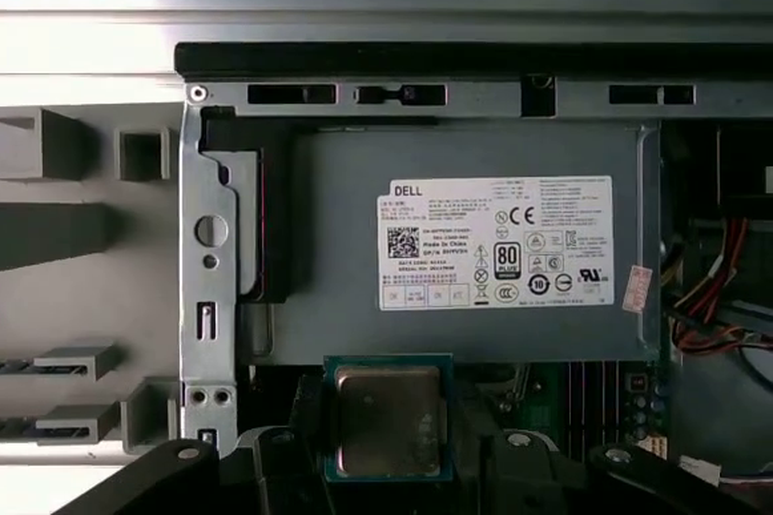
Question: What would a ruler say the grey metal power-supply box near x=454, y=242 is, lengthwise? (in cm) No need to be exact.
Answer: About 12 cm

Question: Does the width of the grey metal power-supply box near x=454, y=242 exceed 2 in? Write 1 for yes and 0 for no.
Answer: 1

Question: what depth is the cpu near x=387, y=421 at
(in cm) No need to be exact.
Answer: About 15 cm

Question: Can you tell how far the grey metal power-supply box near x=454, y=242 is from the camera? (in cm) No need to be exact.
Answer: About 17 cm

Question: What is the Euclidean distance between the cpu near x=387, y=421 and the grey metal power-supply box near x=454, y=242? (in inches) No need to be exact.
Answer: About 2 in

